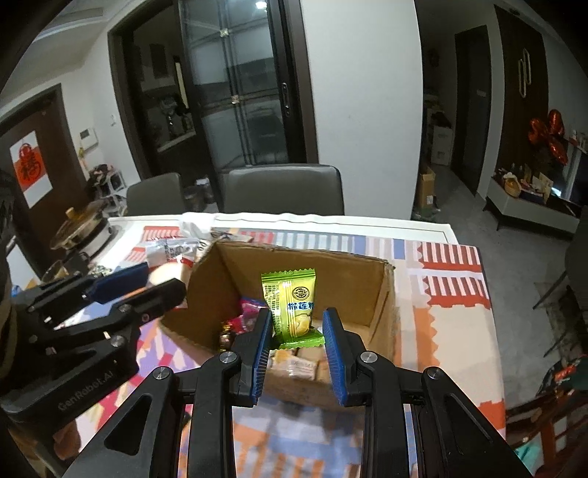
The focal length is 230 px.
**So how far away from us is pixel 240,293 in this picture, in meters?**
Approx. 0.368 meters

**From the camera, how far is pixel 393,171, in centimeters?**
Approx. 118.2 centimeters

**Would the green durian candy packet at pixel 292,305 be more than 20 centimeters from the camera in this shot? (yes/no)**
No

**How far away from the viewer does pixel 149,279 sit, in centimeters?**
Approx. 14.5 centimeters

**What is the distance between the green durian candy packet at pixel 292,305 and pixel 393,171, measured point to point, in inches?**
Approx. 51.3 inches

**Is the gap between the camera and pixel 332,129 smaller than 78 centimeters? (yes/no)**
No

